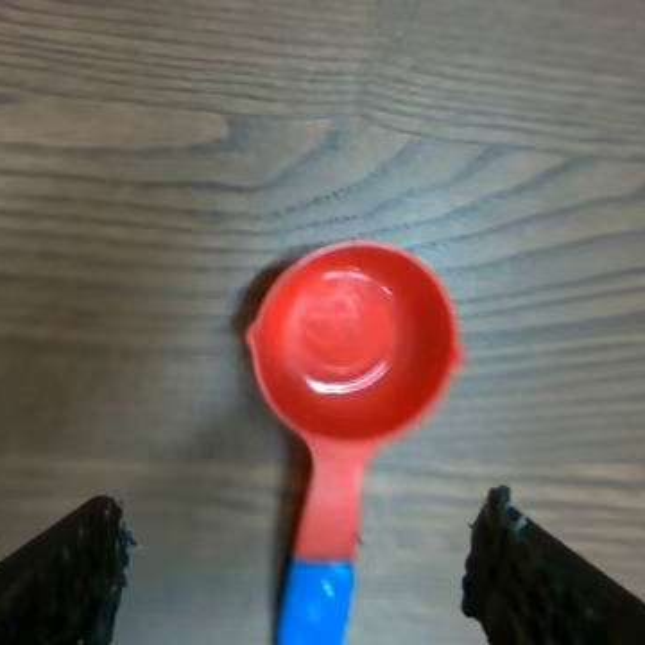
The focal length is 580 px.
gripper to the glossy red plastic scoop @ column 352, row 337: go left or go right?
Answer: right
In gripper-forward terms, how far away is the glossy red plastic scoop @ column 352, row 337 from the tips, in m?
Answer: 0.107
